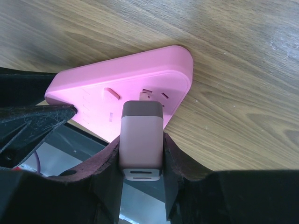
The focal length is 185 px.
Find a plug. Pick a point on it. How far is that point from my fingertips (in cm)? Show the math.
Where the fingertips would meet: at (144, 137), depth ≈ 14.9 cm
Plug: at (142, 133), depth ≈ 11.1 cm
Forward = object depth - fingertip depth = 11.1 - 14.9 = -3.8 cm
Right of the fingertips ≈ 0.0 cm
Down from the fingertips ≈ -0.7 cm
Total distance = √(forward² + right² + down²) = √((-3.8)² + 0.0² + (-0.7)²) = 3.9 cm
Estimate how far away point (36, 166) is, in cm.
61.5
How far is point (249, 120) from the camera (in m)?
0.169
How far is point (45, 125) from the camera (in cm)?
17.0
